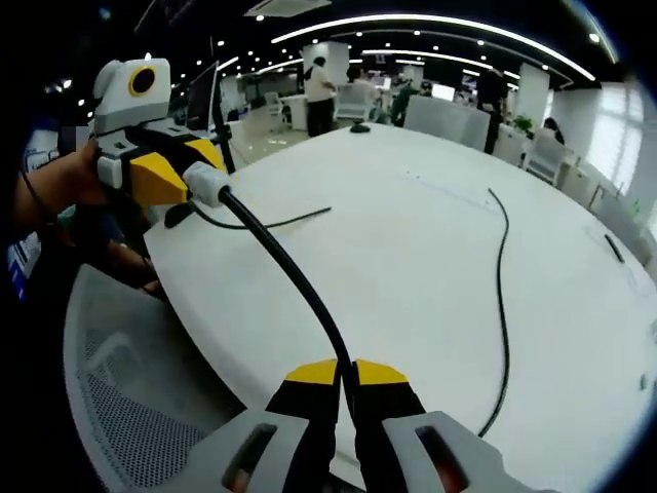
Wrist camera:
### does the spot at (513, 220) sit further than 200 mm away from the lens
Yes

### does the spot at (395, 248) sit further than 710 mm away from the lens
No

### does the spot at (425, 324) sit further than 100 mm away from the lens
Yes

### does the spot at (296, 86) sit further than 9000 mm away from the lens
No

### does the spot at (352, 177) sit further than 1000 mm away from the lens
No

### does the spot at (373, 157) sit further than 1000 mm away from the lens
No

